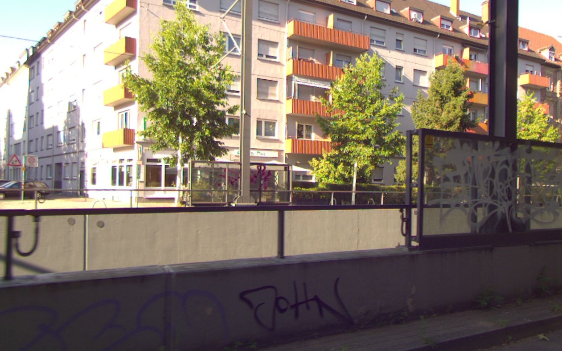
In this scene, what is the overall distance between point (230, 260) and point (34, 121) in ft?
160

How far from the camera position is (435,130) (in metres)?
34.1

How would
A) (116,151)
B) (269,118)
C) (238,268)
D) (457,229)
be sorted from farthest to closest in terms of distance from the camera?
1. (269,118)
2. (116,151)
3. (238,268)
4. (457,229)

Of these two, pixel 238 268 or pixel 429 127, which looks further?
pixel 429 127

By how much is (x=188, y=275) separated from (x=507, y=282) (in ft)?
26.5

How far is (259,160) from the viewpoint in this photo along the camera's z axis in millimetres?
32870

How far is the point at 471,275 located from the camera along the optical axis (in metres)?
4.69

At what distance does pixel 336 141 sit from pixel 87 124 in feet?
72.6

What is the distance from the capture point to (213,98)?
2137cm

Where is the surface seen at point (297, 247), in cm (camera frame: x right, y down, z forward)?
(49, 203, 1281)

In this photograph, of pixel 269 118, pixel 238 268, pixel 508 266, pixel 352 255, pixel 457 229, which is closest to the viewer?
pixel 457 229

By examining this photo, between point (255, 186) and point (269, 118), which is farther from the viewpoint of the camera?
point (269, 118)

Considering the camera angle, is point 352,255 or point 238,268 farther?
point 352,255

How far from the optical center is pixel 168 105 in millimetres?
19249

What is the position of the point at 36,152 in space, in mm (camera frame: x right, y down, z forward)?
(-27652, -2520, 50532)

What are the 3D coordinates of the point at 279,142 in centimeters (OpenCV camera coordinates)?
(-12, -244, 3380)

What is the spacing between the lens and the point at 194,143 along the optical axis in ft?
66.0

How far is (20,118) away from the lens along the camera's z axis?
58.4 meters

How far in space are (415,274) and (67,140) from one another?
42847 millimetres

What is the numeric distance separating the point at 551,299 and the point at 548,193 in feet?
4.09

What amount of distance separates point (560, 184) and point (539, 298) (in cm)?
140

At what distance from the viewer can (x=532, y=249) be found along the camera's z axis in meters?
5.19

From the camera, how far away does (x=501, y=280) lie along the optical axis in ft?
16.1
